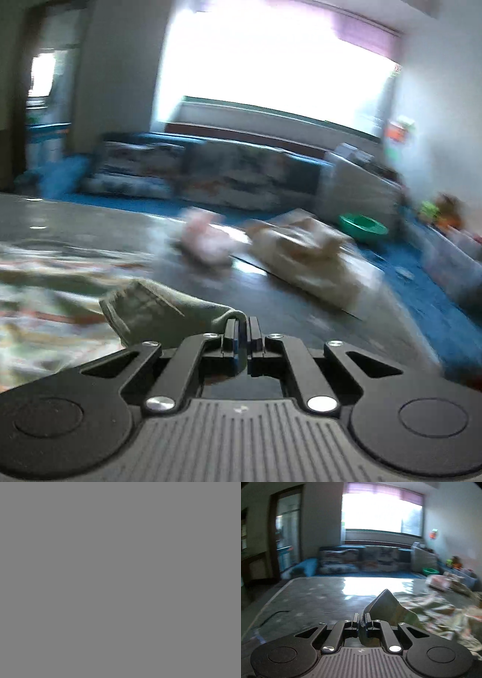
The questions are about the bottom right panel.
Estimate the camera's range to the point at (422, 534).
(a) 0.8 m
(b) 1.4 m
(c) 2.6 m
(c)
Tell me how far into the scene the glossy dark table at (315, 595) sits, measured from the camera.
(a) 0.4 m
(b) 1.4 m
(c) 0.6 m
(d) 1.0 m
(a)
What is the distance between the camera and the printed garment at (430, 611)?
(a) 0.7 m
(b) 0.4 m
(b)
Please tell me the depth of the point at (342, 610) as seen from the camera.
(a) 0.2 m
(b) 0.4 m
(b)
the point at (307, 501) or the point at (365, 522) nearer to camera
(a) the point at (307, 501)
(b) the point at (365, 522)
(a)
Which of the point at (330, 560) or the point at (283, 651) is the shorter distance from the camera?
(a) the point at (283, 651)
(b) the point at (330, 560)
(a)
Could you estimate how far the point at (343, 557) is from the camera?
(a) 3.4 m
(b) 1.8 m
(c) 12.1 m
(d) 6.4 m
(b)
